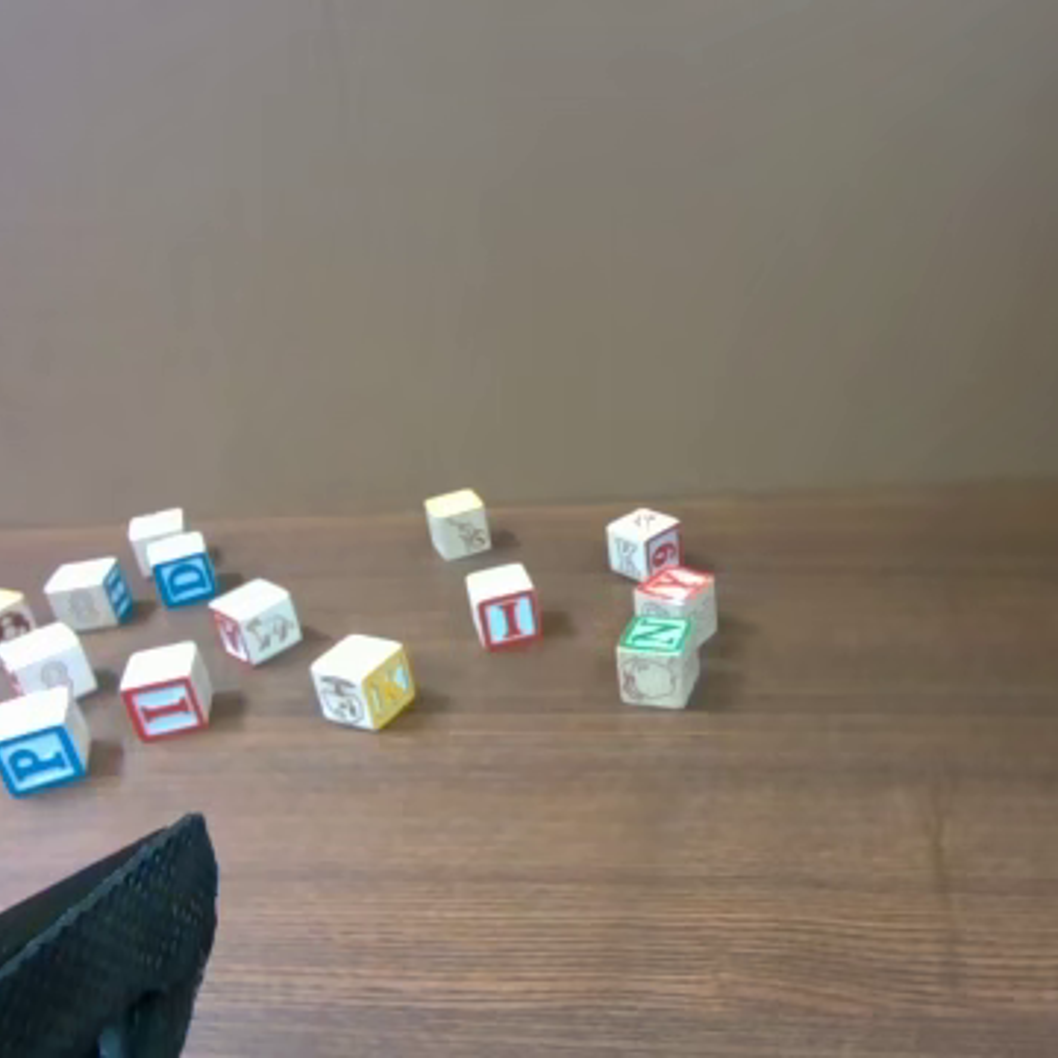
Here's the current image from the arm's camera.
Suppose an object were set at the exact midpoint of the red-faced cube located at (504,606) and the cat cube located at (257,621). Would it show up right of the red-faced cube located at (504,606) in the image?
no
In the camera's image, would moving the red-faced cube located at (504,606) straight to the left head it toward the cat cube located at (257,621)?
yes
